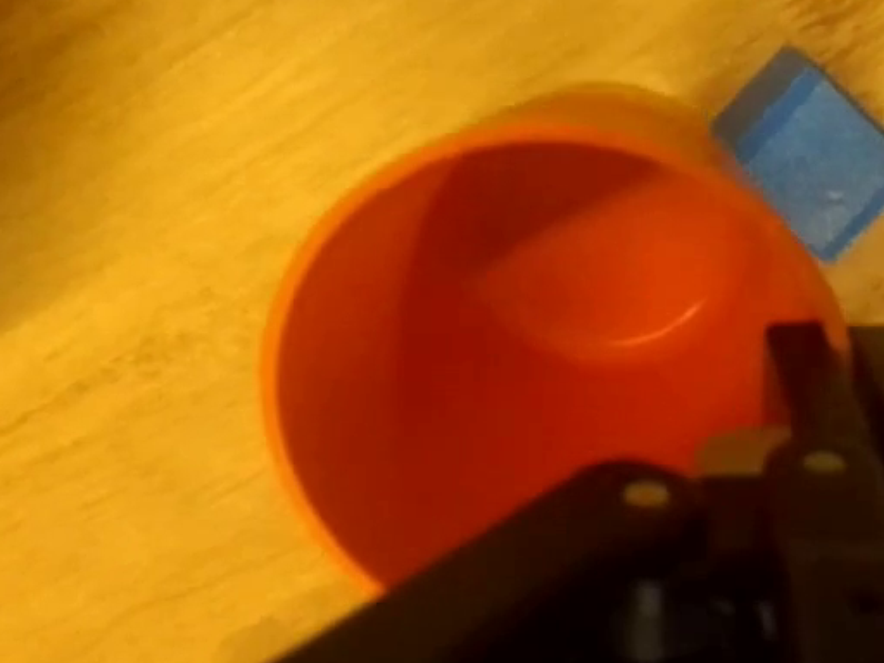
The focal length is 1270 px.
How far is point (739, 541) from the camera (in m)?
0.12
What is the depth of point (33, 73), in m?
0.28
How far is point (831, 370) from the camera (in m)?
0.15
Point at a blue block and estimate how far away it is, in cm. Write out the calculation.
Location: (820, 157)
Edges: (744, 86), (876, 218)
Apparent size = √((876 - 744)² + (218 - 86)²) = 187 px
Actual size ≈ 4.0 cm
Depth = focal length × actual size / apparent size = 1270 × 4.0 / 187 = 27.2 cm
